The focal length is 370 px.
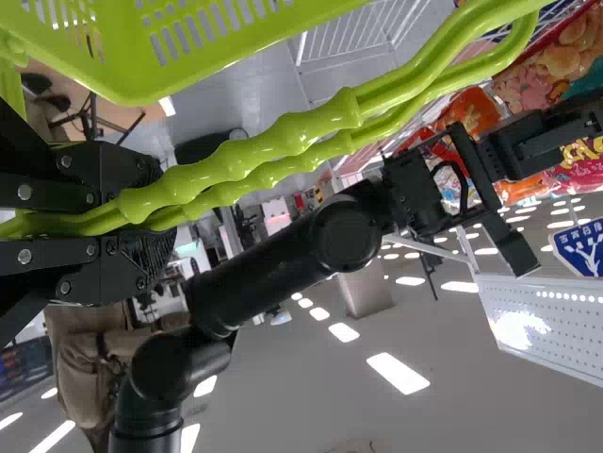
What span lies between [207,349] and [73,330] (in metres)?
1.322

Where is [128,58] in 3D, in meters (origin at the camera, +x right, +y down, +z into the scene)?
(-0.153, -0.145, 0.325)

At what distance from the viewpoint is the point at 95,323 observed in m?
1.447

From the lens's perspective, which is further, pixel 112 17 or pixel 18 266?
pixel 112 17

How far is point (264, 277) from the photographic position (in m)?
0.381

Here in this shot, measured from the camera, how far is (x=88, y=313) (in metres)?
1.439

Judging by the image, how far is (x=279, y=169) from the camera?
0.141 metres

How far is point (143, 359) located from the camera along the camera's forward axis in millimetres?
379

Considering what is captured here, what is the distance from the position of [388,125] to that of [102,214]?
11.6cm

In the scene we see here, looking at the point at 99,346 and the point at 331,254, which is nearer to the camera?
the point at 331,254

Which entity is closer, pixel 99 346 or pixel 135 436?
pixel 135 436

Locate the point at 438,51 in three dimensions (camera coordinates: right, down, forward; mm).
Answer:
(50, -62, 133)

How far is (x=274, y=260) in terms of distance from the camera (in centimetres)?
38.2

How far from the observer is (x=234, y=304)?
383mm

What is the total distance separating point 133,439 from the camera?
1.246ft

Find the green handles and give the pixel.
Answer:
[301, 132]

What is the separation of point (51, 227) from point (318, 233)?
25.5 centimetres

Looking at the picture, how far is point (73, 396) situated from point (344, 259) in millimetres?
1525
